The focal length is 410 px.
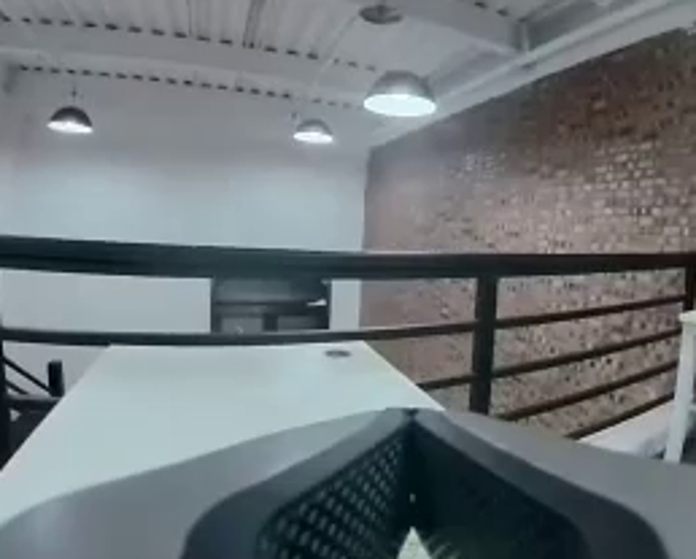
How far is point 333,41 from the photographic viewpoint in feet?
12.735

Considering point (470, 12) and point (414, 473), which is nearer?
point (414, 473)

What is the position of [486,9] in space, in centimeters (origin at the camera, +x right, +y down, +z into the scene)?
(115.8, -230.5, 286.6)

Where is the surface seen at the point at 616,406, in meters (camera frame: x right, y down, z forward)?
(1.770, 0.925, 2.401)

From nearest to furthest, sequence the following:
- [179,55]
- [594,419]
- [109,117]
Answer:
[594,419]
[179,55]
[109,117]

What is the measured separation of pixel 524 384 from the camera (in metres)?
3.244

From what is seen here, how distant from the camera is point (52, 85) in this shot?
486.9cm

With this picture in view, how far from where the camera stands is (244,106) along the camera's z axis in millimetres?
5749

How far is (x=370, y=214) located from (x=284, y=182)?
1.462 meters

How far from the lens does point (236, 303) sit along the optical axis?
6.587 m

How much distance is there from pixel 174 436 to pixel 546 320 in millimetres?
1307

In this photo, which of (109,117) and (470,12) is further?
(109,117)

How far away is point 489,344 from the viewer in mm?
1322

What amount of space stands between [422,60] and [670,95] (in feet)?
9.885

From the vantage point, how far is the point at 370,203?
6478 millimetres

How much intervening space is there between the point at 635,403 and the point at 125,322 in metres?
5.804

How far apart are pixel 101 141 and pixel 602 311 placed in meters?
6.255

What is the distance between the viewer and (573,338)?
278.3cm

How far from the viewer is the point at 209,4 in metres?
3.279

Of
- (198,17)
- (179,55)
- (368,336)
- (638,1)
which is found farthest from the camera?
(179,55)

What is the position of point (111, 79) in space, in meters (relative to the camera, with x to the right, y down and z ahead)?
(-3.508, -2.735, 5.120)

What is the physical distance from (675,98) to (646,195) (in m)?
0.654

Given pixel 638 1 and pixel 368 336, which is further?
pixel 638 1
